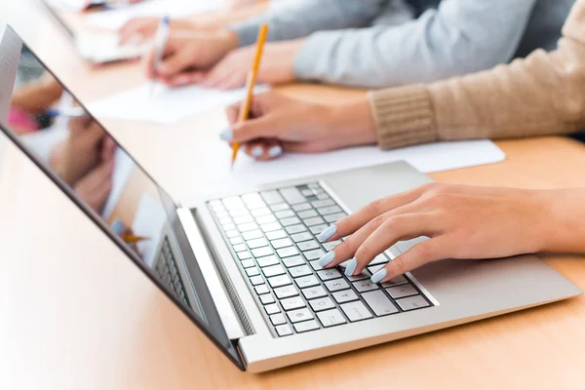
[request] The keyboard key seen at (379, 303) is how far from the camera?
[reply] 75.3 cm
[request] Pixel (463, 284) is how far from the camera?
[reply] 77.4 cm
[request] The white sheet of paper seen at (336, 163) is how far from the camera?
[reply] 105.3 cm
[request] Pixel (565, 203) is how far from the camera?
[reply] 83.6 cm
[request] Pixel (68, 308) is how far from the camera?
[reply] 81.3 cm
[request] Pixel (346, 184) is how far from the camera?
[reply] 97.2 cm
